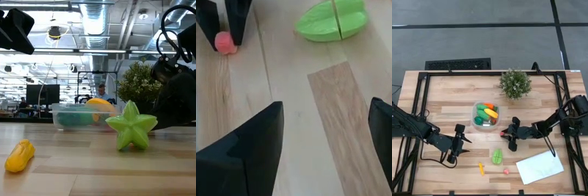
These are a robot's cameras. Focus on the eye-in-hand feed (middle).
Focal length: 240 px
| the green starfruit @ (333, 17) size along longest axis | 7.3 cm |
| the green starfruit @ (333, 17) aperture needed | 4.4 cm |
| the green starfruit @ (333, 17) distance from lens | 24.5 cm |
